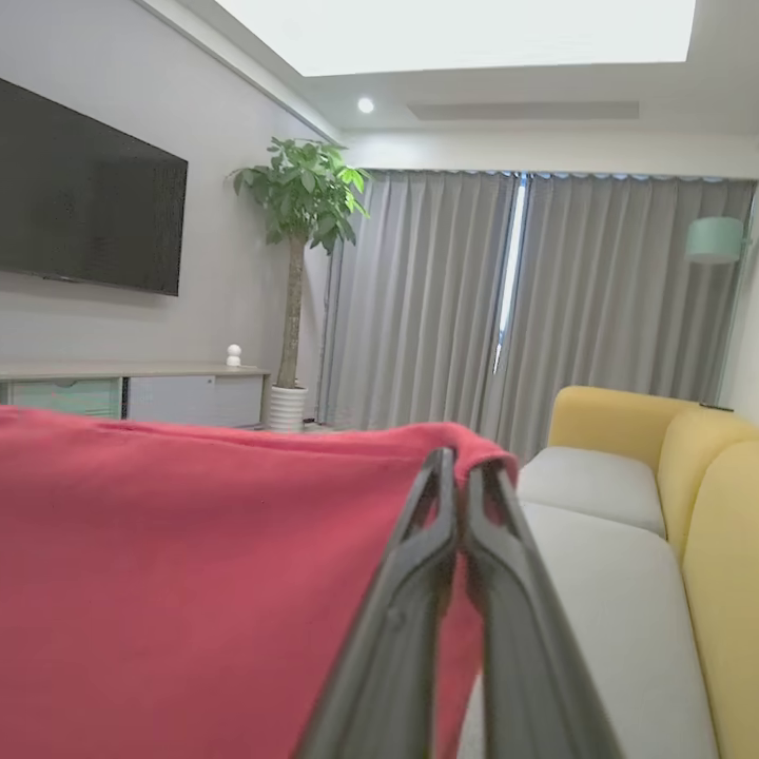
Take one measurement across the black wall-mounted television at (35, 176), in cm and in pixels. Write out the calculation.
Actual span ≈ 70.8 cm
Endpoints: (20, 275), (48, 100)
Apparent span = √((48 − 20)² + (275 − 100)²) = 177 px
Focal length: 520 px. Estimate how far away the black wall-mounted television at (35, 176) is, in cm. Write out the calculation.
Depth = focal length × actual span ÷ apparent span = 520 × 70.8 ÷ 177 = 208.0 cm
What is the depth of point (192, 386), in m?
2.615
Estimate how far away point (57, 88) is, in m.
2.058
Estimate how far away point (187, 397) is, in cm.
258.9
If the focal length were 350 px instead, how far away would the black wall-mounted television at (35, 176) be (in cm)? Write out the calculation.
Depth = focal length × actual span ÷ apparent span = 350 × 70.8 ÷ 177 = 140.0 cm
